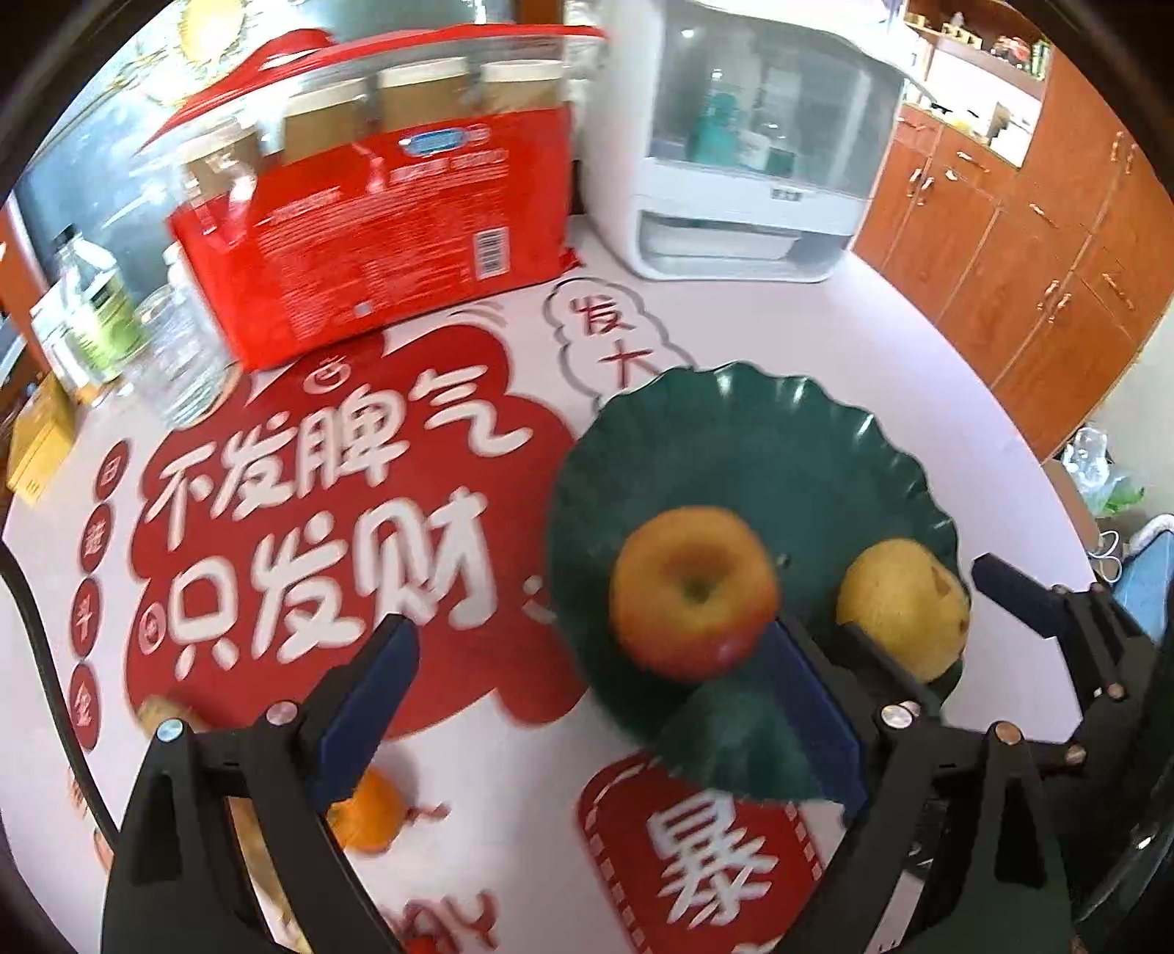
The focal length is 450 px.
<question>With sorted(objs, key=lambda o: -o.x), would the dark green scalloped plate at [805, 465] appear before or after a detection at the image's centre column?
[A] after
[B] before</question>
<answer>[B] before</answer>
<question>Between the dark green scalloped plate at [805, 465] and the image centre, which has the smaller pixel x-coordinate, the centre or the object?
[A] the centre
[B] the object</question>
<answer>[A] the centre</answer>
